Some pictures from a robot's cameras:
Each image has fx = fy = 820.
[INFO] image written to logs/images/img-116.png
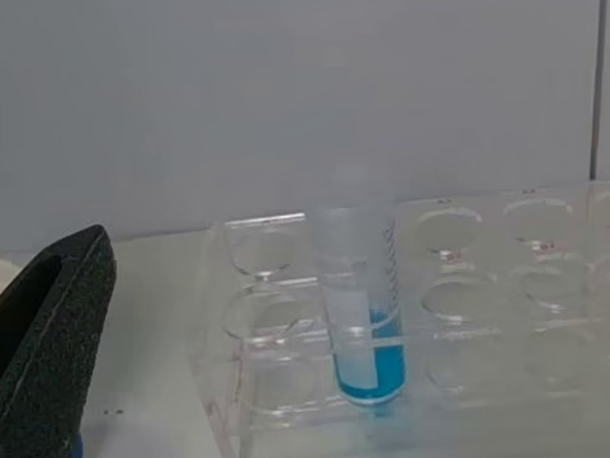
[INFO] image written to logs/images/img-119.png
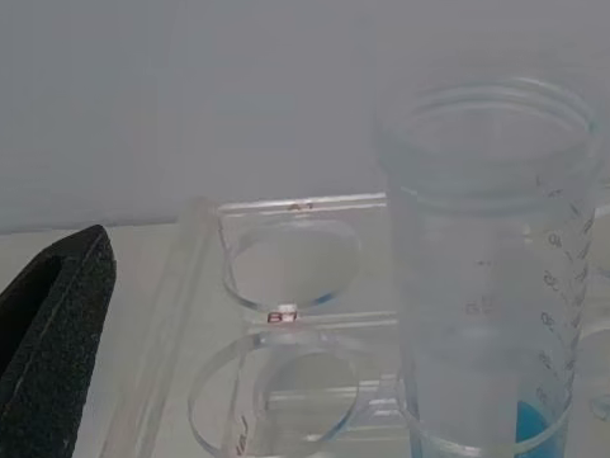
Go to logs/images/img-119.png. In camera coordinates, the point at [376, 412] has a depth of 231 millimeters.
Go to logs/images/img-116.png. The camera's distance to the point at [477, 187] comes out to 455 millimeters.
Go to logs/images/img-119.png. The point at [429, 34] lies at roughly 265 millimeters from the camera.
